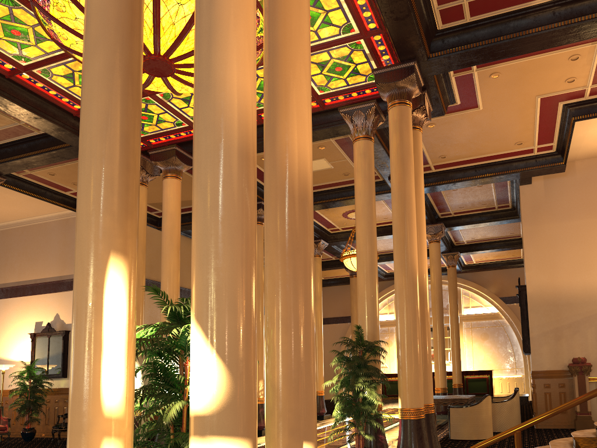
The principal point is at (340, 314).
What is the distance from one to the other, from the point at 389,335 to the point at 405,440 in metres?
17.9

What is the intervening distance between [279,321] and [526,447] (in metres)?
7.24

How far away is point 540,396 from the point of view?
1189 cm

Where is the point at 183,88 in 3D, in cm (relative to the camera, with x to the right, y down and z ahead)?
(-235, -336, 757)

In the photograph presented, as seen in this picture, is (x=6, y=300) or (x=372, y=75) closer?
(x=372, y=75)

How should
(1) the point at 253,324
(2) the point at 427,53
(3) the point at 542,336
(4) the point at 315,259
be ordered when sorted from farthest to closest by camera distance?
(4) the point at 315,259 > (3) the point at 542,336 > (2) the point at 427,53 > (1) the point at 253,324

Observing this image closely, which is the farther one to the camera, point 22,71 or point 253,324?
point 22,71

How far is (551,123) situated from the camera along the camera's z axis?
395 inches

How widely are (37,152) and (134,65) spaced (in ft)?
27.4

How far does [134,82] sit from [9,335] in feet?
47.2

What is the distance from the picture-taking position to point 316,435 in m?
3.41

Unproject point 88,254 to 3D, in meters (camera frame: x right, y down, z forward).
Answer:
(-1.44, -0.34, 2.91)

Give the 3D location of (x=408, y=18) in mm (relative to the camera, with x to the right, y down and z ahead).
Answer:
(848, -3776, 6470)

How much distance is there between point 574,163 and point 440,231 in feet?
14.0

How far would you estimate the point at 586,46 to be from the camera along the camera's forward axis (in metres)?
7.67

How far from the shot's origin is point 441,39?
7.24 metres

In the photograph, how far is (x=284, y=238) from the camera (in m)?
3.42

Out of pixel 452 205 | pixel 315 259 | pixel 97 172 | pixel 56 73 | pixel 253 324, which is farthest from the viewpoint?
pixel 315 259

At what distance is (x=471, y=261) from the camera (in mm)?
22451

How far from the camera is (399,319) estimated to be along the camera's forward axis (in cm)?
717

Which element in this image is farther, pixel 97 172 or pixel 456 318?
pixel 456 318

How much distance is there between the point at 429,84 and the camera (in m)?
7.97

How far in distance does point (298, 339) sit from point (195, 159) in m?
1.29
